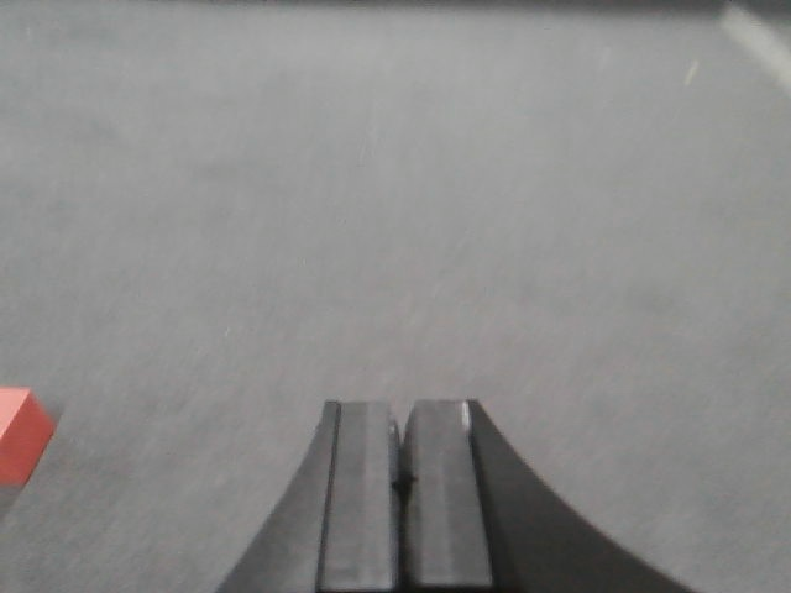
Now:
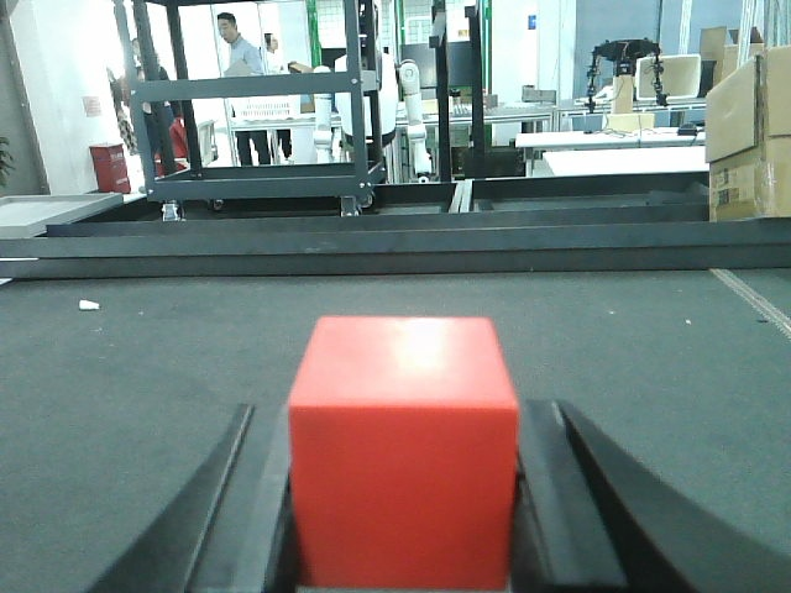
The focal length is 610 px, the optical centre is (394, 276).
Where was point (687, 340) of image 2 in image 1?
[688, 98]
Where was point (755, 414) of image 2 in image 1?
[755, 188]
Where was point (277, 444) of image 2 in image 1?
moved
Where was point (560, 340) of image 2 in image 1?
[543, 92]
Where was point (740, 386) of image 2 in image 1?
[742, 155]
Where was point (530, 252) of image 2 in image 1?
out of view
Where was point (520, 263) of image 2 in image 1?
out of view
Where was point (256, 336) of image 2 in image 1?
[174, 69]
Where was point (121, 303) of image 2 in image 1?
[3, 18]
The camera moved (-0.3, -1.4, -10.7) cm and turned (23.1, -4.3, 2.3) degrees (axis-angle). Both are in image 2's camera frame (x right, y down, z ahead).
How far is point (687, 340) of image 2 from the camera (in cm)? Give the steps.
Match in image 1: (688, 98)
Lens distortion: small
Corrected for the turn = (688, 98) rotated by (-23.1, 4.3, -2.3) degrees = (732, 335)
Parallax in x = 732 − 687 = 45 px
Pixels from centre = 732 − 394 = 338 px
Depth = (focal length × move right − pixels from centre × move ahead) / parallax = (610 × (-0.3) − 338 × (-10.7)) / 45 = (-183 − (-3616.6)) / 45 = 3433.6 / 45 = 76.3 cm
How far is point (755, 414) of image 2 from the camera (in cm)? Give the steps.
Match in image 1: (755, 188)
Lens distortion: small
Corrected for the turn = (755, 188) rotated by (-23.1, 4.3, -2.3) degrees = (829, 423)
Parallax in x = 829 − 755 = 74 px
Pixels from centre = 829 − 394 = 435 px
Depth = (focal length × move right − pixels from centre × move ahead) / parallax = (610 × (-0.3) − 435 × (-10.7)) / 74 = (-183 − (-4654.5)) / 74 = 4471.5 / 74 = 60.4 cm
